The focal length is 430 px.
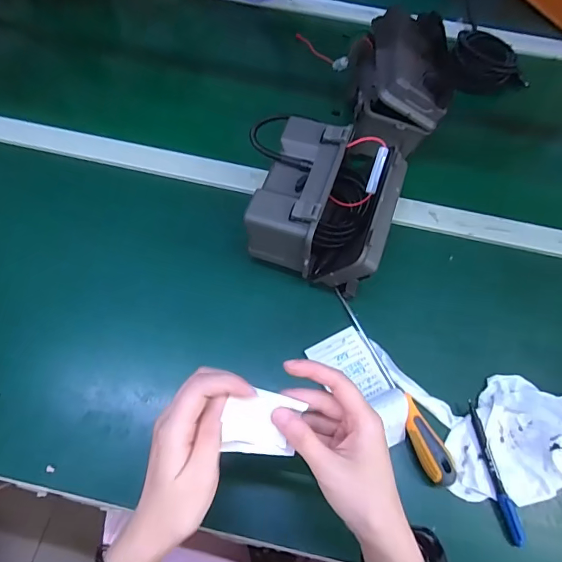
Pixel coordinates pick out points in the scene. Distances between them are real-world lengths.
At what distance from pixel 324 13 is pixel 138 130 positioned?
1.676 feet

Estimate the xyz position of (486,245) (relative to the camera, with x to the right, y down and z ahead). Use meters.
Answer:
(0.272, -0.047, 0.566)

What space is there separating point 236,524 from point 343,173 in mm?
441

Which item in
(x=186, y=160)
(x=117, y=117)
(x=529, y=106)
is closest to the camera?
(x=186, y=160)

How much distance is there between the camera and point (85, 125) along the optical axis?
1.000m

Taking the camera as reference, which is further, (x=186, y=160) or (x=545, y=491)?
(x=186, y=160)

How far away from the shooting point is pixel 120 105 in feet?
3.284

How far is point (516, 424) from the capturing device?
44.9 cm

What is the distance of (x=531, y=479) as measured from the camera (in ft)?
1.405

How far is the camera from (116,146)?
2.312 feet

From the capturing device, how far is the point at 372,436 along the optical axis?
1.035 feet

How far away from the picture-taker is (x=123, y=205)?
21.91 inches

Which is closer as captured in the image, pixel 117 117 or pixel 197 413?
pixel 197 413

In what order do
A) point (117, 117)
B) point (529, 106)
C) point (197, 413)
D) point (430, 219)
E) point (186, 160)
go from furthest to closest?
1. point (117, 117)
2. point (529, 106)
3. point (186, 160)
4. point (430, 219)
5. point (197, 413)

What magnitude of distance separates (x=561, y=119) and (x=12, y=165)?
3.516 ft

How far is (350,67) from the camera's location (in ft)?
2.117

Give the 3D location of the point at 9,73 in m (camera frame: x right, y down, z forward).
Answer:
(-0.539, -0.412, 0.846)

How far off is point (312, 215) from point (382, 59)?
25.2 cm

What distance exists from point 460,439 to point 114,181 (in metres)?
0.516

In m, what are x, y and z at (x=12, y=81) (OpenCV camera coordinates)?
(-0.541, -0.402, 0.858)

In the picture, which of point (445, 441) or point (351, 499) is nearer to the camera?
point (351, 499)

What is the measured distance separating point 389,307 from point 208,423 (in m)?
0.320

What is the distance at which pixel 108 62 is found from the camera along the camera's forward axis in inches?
36.83
